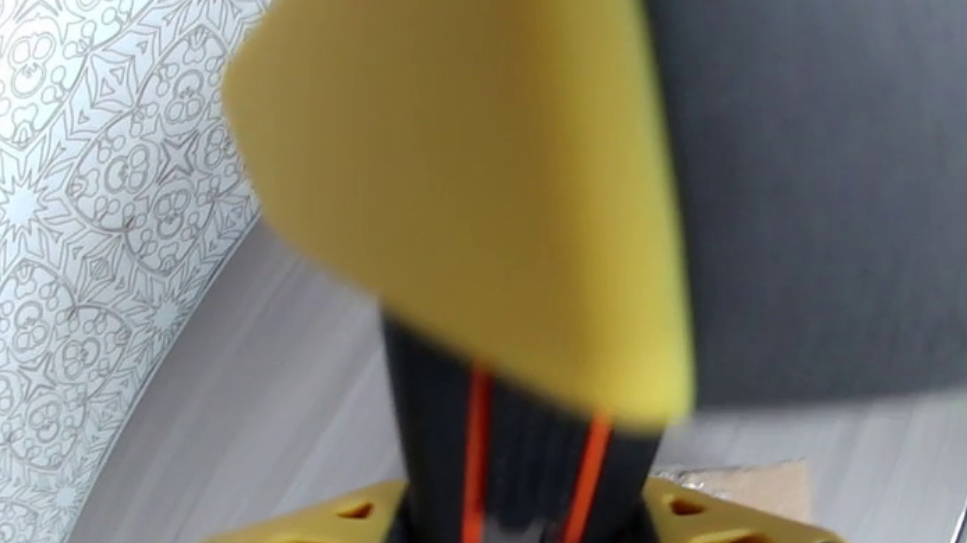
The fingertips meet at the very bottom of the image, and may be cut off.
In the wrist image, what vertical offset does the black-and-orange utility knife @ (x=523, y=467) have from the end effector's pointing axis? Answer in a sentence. It's 28 mm up.
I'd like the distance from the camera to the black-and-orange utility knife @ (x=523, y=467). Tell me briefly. Estimated at 66 mm.
